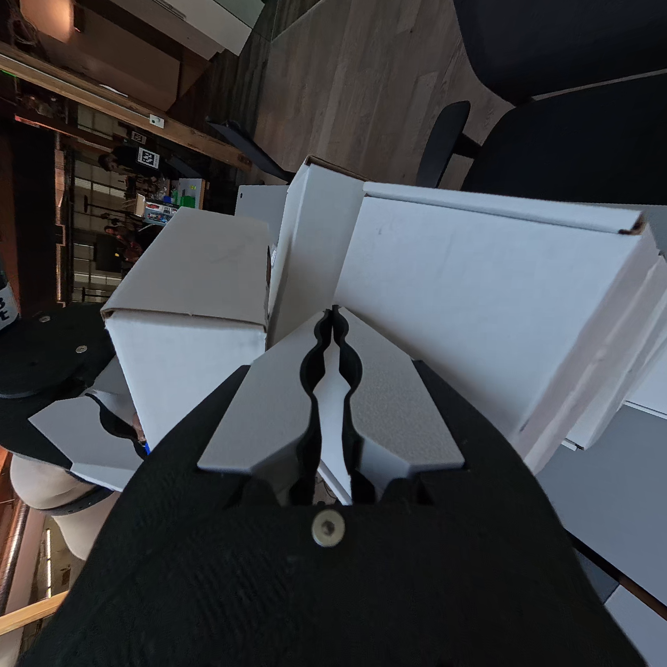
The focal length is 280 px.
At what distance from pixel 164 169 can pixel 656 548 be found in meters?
5.862

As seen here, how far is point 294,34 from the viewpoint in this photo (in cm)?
291.0

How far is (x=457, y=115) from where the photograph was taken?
2.462ft

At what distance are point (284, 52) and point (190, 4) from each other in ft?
5.521

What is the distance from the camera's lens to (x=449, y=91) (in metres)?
1.535

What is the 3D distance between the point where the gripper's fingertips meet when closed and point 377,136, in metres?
2.263

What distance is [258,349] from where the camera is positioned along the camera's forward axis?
0.382 feet

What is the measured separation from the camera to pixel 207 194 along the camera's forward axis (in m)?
2.825

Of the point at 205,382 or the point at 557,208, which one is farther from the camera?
the point at 205,382

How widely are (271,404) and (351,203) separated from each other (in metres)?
0.116

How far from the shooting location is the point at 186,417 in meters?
0.076

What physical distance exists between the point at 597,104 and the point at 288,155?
2.819m

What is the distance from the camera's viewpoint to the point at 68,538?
27.1 centimetres

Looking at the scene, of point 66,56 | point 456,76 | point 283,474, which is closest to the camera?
point 283,474

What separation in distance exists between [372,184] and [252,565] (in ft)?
0.469

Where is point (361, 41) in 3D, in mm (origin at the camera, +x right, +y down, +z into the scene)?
(207, -2186, 2097)

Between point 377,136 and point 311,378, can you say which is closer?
point 311,378

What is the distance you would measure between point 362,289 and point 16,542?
7.449m

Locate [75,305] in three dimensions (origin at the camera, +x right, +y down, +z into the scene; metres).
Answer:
(-0.185, -0.020, 0.201)

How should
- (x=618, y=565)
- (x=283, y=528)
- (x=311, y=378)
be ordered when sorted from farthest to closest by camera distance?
(x=618, y=565) > (x=311, y=378) > (x=283, y=528)

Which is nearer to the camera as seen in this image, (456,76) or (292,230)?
(292,230)

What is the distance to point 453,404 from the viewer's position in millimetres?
80

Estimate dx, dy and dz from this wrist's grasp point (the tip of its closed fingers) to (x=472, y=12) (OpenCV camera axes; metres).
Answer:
(0.304, -0.682, 0.453)

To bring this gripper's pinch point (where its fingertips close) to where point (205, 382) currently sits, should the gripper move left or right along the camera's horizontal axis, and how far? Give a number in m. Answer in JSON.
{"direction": "left", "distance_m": 0.055}

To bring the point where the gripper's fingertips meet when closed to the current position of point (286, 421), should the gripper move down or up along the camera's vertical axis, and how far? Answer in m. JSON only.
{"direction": "down", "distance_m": 0.037}

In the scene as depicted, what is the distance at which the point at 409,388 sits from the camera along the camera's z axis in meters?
0.086

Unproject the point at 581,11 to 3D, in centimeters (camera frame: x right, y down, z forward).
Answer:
(45.5, -59.0, 51.3)
